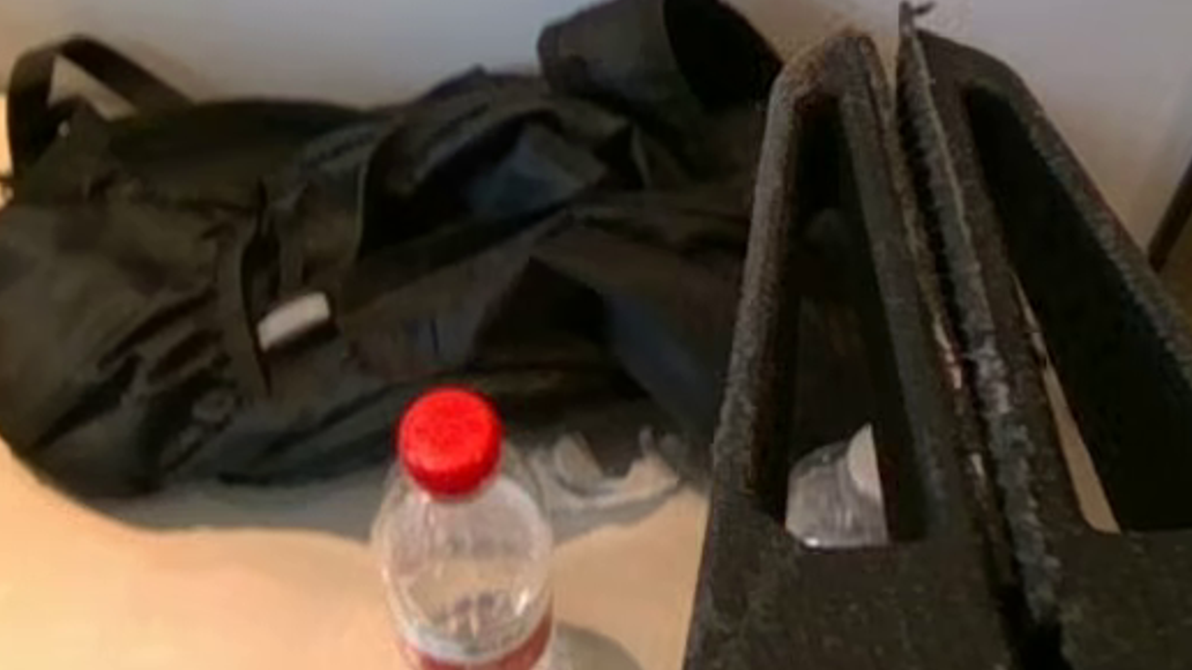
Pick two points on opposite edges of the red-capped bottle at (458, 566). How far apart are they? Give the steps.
True size ≈ 6.1 cm
Edges: (386, 586), (551, 542)
Size in the image = √((551 - 386)² + (586 - 542)²) = 171 px
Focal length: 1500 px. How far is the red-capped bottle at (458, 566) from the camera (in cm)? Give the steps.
Distance from the camera = focal length × true size / size in the image = 1500 × 6.1 / 171 = 53.5 cm
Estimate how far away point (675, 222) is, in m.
0.67
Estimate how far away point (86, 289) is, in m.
0.69
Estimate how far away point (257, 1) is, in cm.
83.4
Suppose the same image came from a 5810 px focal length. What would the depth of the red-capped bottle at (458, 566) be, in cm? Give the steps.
Distance from the camera = focal length × true size / size in the image = 5810 × 6.1 / 171 = 207.3 cm
